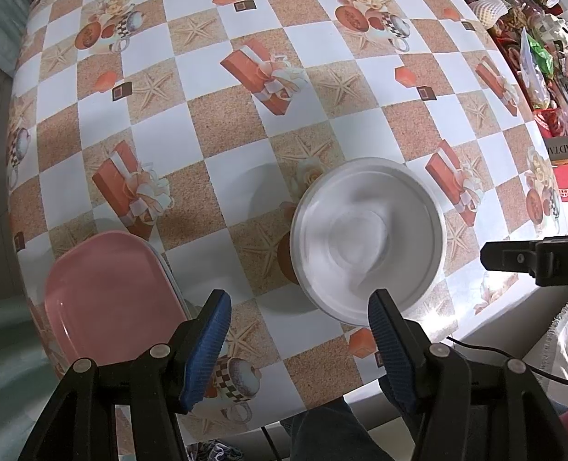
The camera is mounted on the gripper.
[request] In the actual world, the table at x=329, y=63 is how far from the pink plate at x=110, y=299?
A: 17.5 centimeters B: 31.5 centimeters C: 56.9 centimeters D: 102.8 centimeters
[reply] B
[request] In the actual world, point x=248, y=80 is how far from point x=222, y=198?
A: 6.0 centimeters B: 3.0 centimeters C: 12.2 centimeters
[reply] C
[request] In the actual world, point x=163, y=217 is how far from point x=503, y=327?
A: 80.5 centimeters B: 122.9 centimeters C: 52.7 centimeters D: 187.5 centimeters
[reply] B
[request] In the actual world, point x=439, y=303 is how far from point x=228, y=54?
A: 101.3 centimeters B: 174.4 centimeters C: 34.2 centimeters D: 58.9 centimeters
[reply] C
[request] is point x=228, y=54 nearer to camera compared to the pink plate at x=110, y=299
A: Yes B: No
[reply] B
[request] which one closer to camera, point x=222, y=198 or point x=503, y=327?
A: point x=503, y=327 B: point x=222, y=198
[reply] B
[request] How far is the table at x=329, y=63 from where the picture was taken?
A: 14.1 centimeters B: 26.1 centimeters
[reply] B
